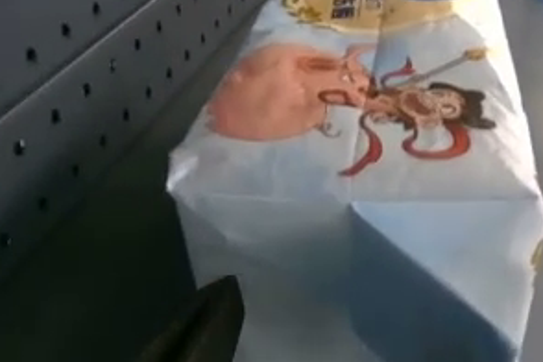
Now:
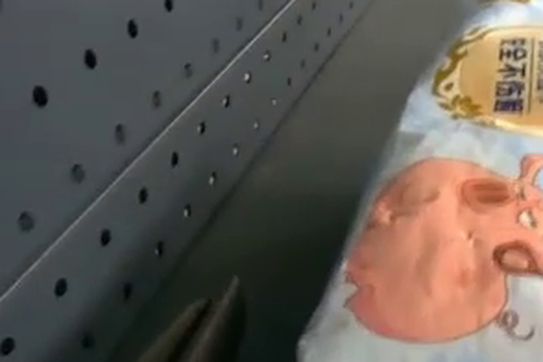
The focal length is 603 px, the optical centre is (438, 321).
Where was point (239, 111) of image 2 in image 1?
[150, 54]
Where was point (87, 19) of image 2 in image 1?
out of view
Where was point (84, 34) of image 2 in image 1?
out of view
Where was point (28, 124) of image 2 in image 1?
out of view
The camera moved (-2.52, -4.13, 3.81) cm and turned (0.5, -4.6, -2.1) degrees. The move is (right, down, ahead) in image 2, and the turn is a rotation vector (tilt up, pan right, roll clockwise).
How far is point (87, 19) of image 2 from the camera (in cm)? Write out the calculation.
In image 1: out of view, so can't triangulate
Depth by eye ≈ 18.6 cm
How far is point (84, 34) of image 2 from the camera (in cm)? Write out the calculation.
In image 1: out of view, so can't triangulate
Depth by eye ≈ 18.5 cm
